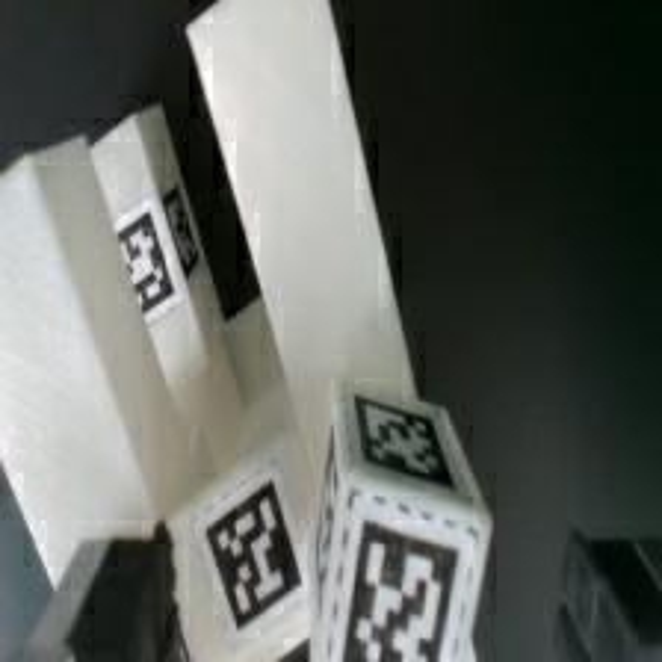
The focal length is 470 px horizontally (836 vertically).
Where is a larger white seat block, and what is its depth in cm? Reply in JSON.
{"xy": [273, 75], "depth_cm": 11.0}
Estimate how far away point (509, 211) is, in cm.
22.0
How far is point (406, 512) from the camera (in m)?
0.093
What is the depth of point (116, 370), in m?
0.129
